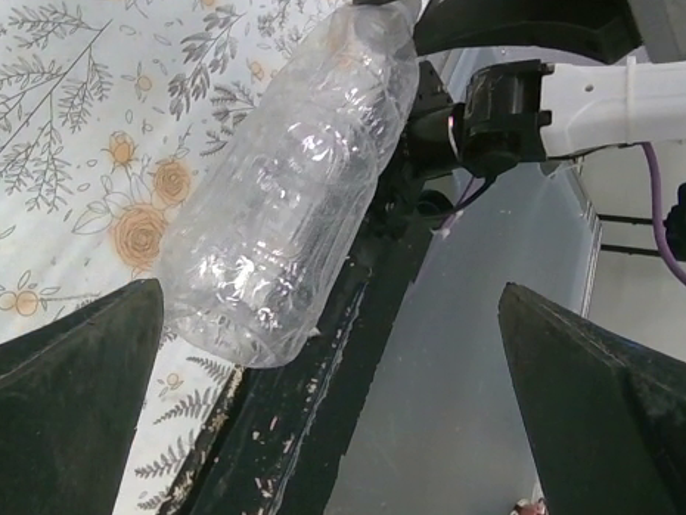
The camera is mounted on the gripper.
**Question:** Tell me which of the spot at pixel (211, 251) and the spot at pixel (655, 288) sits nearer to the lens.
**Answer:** The spot at pixel (211, 251) is the nearer one.

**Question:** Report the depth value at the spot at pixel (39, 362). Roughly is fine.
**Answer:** Maybe 9 centimeters.

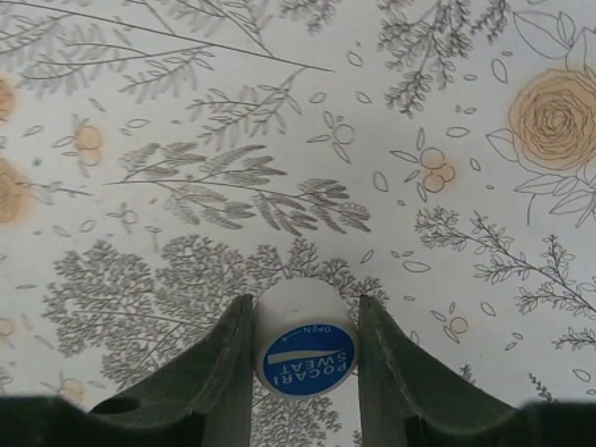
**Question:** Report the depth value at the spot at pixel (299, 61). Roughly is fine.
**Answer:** Maybe 21 centimeters.

